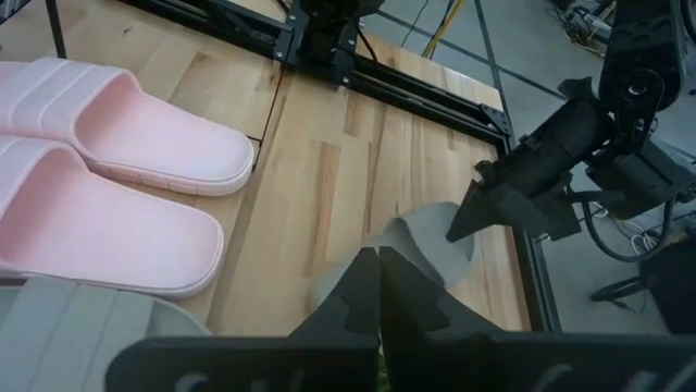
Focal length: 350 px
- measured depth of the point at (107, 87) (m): 0.298
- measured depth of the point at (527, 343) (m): 0.036
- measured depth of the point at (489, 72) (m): 2.817
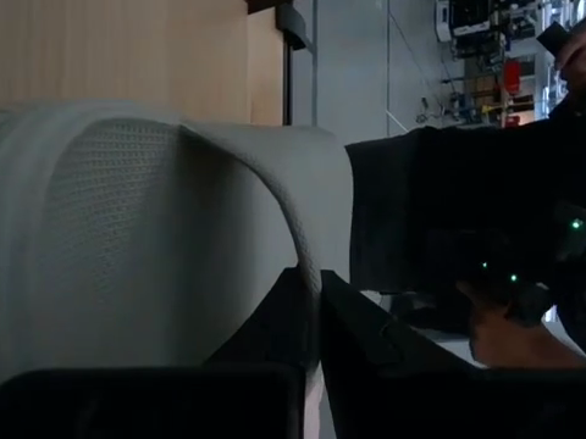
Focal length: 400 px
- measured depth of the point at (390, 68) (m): 3.711
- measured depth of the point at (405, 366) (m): 0.058
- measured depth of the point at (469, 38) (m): 5.062
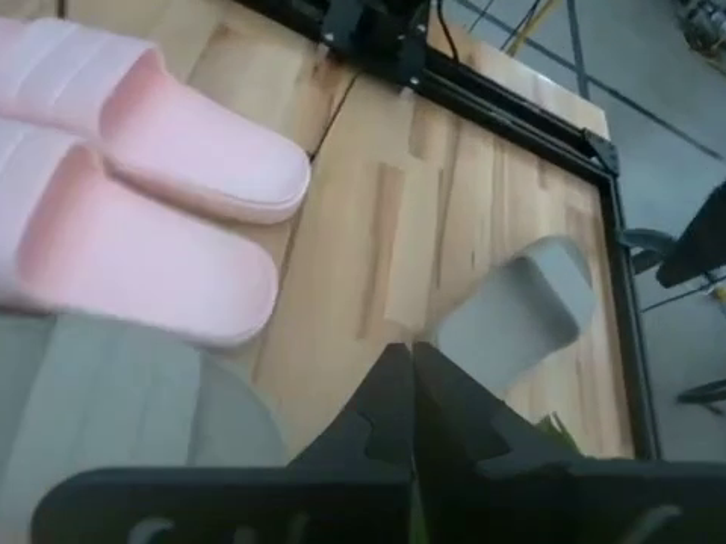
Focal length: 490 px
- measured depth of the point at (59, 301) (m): 0.257
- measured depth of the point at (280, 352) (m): 0.381
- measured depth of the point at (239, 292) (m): 0.304
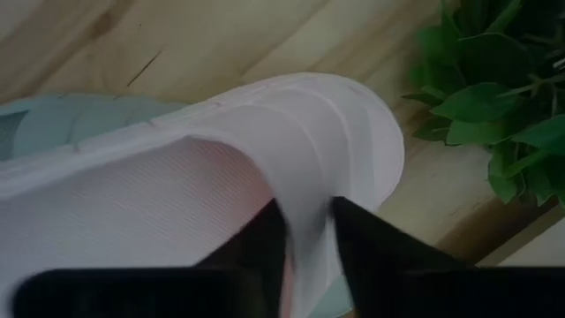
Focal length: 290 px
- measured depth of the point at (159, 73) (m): 0.160
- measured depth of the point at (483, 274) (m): 0.036
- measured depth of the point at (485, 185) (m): 0.274
